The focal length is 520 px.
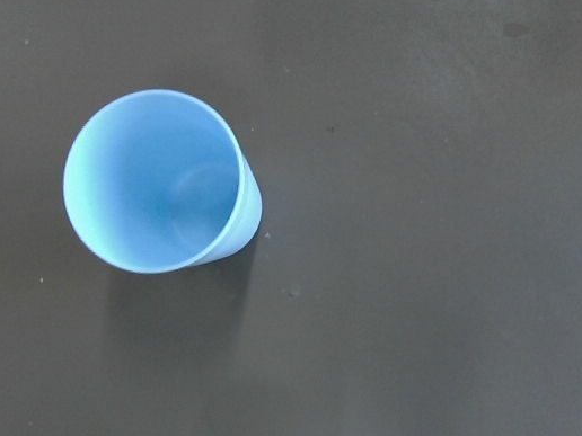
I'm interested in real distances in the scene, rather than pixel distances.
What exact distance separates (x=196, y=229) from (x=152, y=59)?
0.350 feet

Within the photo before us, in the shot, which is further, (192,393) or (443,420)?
(192,393)

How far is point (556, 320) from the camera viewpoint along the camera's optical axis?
0.258 m

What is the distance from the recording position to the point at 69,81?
322 millimetres

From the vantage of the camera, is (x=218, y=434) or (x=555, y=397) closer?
(x=555, y=397)

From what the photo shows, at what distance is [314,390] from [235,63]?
0.189m

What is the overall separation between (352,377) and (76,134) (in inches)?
8.42

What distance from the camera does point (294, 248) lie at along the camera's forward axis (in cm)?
28.5

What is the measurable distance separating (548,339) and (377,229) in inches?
4.04

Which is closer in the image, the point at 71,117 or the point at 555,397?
the point at 555,397

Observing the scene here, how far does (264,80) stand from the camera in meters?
0.302

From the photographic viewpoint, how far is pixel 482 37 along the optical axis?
0.935ft

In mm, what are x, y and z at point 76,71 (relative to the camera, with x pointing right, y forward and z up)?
(-130, 322, 88)

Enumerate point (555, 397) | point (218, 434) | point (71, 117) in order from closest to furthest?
point (555, 397) → point (218, 434) → point (71, 117)

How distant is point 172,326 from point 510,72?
230 mm

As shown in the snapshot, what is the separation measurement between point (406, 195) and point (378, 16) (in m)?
0.103

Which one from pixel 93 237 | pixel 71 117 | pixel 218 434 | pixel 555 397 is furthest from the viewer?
pixel 71 117

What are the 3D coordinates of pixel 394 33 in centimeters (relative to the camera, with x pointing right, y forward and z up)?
(5.8, 29.3, 10.3)

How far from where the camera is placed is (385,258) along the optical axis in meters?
0.276

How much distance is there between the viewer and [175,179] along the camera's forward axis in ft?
0.970

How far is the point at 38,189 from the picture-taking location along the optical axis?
12.41 inches

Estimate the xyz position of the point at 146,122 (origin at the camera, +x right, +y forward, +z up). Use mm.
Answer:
(-66, 242, 44)

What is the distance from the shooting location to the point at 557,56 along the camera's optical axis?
27.7cm
